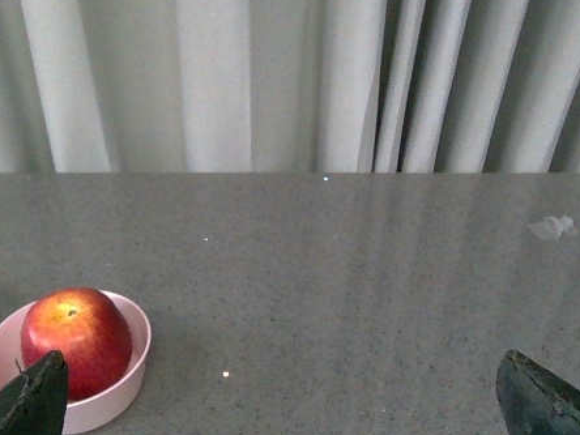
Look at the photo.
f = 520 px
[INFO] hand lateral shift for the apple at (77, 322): left: 11.7 cm
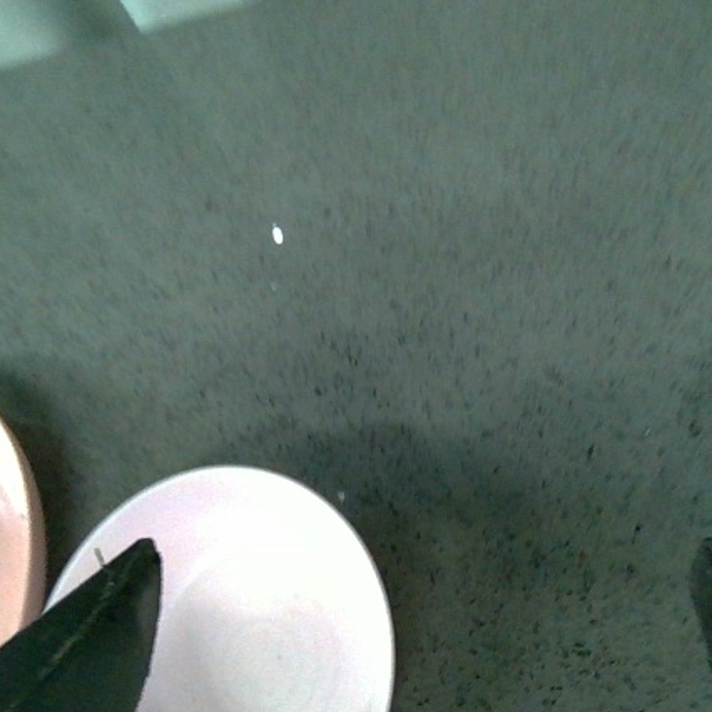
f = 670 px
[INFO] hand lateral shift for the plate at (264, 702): left: 4.5 cm
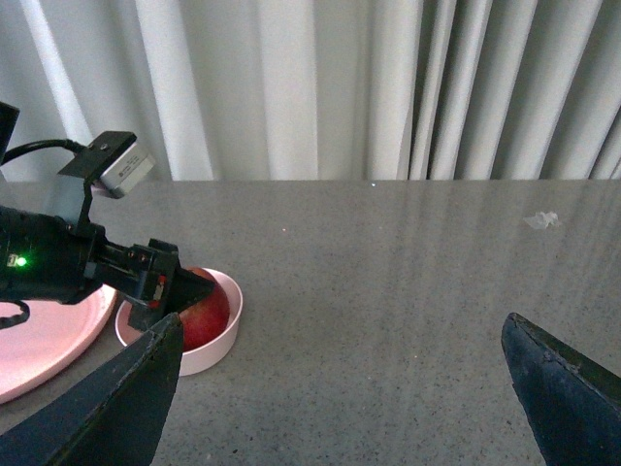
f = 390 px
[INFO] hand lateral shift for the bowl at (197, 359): left: 11.0 cm
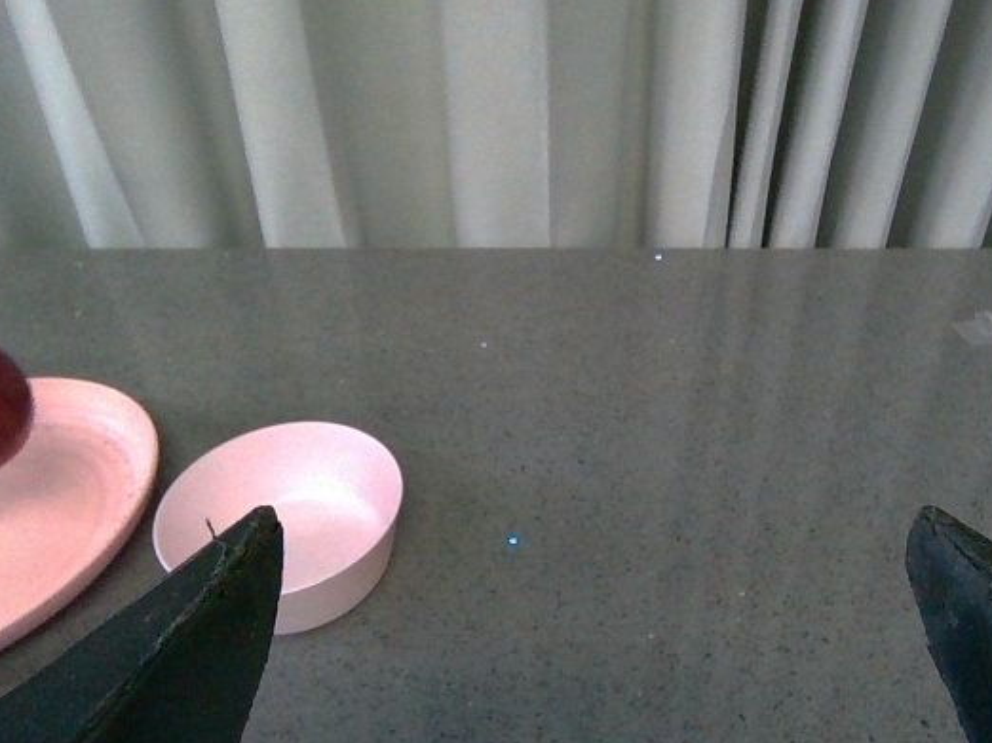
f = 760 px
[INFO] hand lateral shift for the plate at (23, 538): left: 28.7 cm
